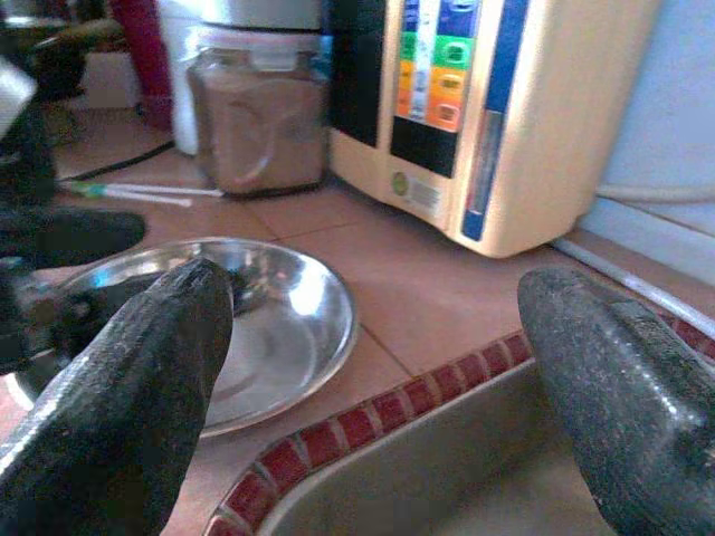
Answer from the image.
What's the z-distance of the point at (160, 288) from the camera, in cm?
7.8
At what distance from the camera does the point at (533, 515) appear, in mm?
318
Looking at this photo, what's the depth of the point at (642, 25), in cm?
30.1
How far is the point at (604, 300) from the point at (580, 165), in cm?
29.3
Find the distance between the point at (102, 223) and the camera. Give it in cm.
20.6
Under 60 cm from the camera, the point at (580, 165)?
yes
